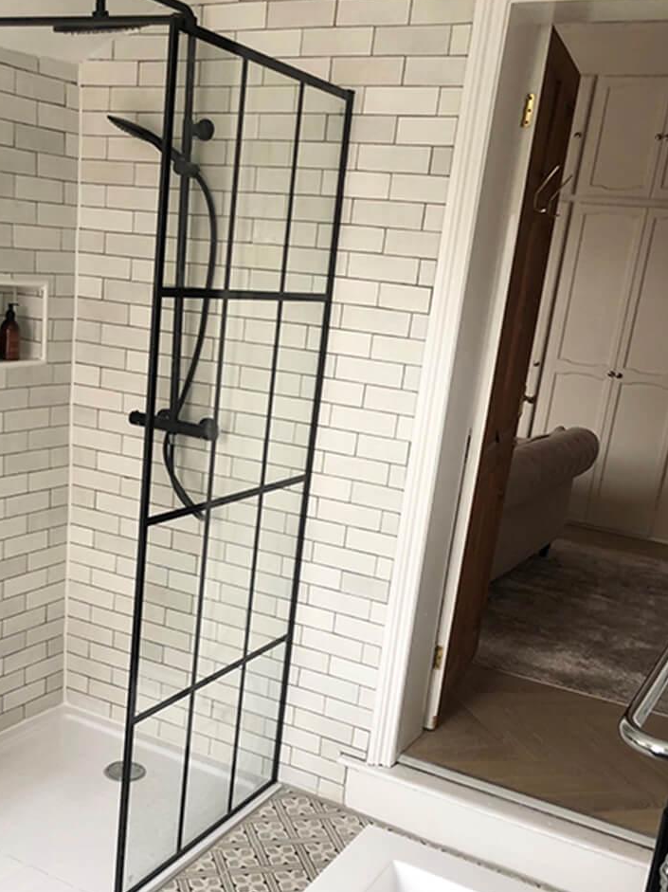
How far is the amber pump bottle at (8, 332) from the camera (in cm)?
319.9
